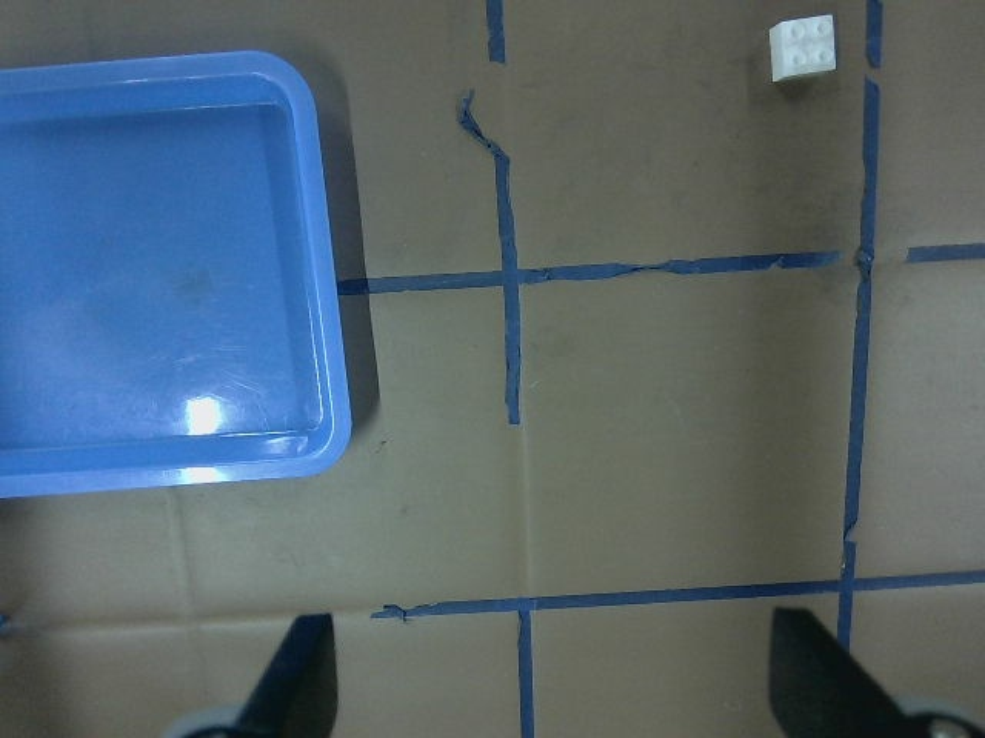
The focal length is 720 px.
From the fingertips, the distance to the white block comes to forty centimetres.
